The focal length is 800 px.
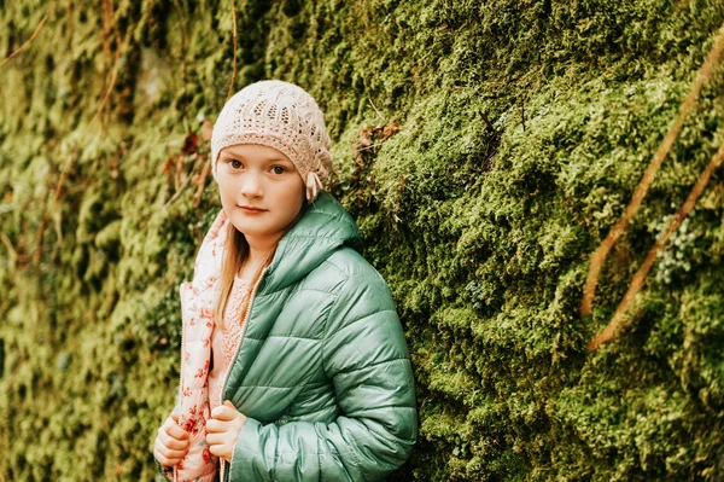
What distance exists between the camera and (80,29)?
4473mm

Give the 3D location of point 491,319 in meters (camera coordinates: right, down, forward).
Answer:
(0.39, 0.24, 2.41)

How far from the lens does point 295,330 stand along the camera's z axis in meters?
2.48

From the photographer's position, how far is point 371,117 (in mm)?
3006

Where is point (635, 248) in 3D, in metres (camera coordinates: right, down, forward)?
(0.70, 0.02, 2.03)

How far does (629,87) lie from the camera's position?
213 cm

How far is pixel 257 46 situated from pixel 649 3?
1910 millimetres

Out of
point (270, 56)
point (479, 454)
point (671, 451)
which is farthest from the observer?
point (270, 56)

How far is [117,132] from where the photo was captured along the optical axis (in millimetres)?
4277

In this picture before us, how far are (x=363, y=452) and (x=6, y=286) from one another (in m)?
3.30

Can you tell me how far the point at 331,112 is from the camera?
10.5ft

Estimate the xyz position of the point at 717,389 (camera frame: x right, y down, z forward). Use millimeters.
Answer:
(828, 346, 1856)

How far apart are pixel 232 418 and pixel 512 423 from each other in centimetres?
85

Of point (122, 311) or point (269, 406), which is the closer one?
point (269, 406)

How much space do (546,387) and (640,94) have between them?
0.83 m

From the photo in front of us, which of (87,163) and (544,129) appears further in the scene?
(87,163)

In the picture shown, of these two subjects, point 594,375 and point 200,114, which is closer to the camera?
point 594,375

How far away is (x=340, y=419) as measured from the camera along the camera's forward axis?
2.43 m

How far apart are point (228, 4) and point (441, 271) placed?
5.85ft

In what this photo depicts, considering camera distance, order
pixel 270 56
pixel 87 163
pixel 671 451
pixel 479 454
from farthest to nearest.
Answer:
pixel 87 163
pixel 270 56
pixel 479 454
pixel 671 451

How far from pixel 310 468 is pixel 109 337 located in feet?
6.65

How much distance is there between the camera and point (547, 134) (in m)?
2.23

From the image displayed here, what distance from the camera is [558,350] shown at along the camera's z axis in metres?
2.18
